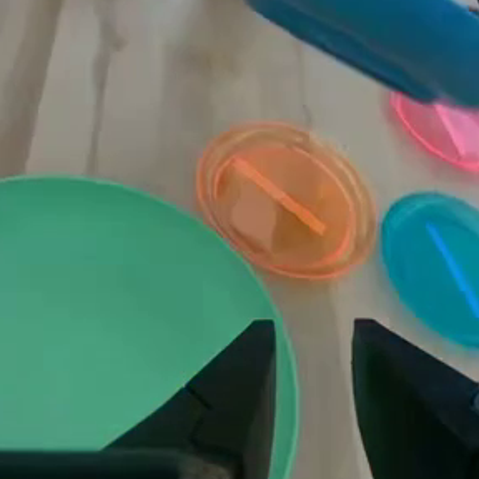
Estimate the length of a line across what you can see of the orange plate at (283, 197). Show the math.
Physical span ≈ 15.8 cm
Opposite edges: (218, 137), (355, 263)
Span in the image = √((355 - 218)² + (263 - 137)²) = 186 px
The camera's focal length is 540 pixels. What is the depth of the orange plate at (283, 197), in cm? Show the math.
Depth = focal length × physical span / span in the image = 540 × 15.8 / 186 = 45.9 cm
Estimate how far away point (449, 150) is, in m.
0.57
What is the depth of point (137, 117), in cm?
44.9
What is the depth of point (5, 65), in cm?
43.0
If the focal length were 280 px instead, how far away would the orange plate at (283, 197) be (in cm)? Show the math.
Depth = focal length × physical span / span in the image = 280 × 15.8 / 186 = 23.8 cm
